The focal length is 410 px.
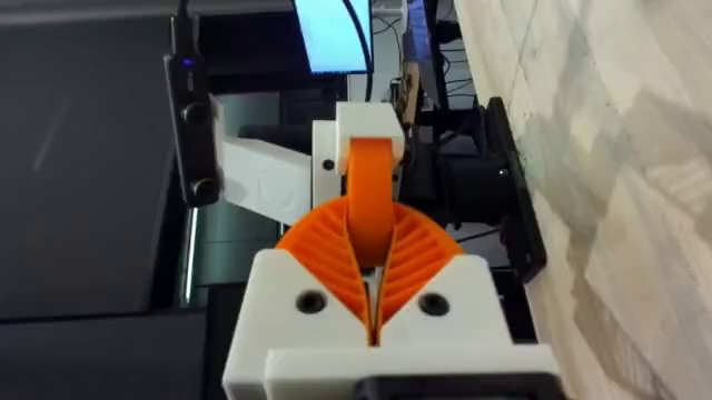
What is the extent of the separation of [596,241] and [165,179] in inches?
123.73

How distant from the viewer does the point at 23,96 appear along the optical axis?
3.337 meters

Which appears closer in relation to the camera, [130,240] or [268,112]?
[130,240]

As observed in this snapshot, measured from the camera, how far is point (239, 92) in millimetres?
4250

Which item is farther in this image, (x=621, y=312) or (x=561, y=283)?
(x=561, y=283)

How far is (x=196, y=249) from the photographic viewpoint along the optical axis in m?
3.410

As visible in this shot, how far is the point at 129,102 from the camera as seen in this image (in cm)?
330.7

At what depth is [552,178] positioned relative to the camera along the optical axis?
1.153ft

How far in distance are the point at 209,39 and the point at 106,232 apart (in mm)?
2231

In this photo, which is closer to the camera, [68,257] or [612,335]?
[612,335]

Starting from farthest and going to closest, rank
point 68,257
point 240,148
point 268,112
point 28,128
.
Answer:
point 268,112 > point 28,128 > point 68,257 > point 240,148

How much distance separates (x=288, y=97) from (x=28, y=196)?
2323 millimetres

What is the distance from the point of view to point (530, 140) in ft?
1.290

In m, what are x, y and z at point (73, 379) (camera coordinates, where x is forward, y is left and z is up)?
(2.294, 1.620, -1.049)

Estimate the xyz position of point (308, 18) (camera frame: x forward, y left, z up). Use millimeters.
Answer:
(2143, 274, 930)

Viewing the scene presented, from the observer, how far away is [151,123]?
3.212 metres

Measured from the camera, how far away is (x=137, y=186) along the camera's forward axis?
2.964 metres

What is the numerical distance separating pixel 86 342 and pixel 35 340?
31.2 cm

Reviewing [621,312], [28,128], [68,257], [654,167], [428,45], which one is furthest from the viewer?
[28,128]

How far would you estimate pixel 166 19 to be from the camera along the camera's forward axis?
3.731m

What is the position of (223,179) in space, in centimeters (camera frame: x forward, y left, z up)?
(34.4, 11.6, 1.3)

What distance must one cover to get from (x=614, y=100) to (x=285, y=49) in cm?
412.8

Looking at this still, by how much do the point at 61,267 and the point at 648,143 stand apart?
3311mm
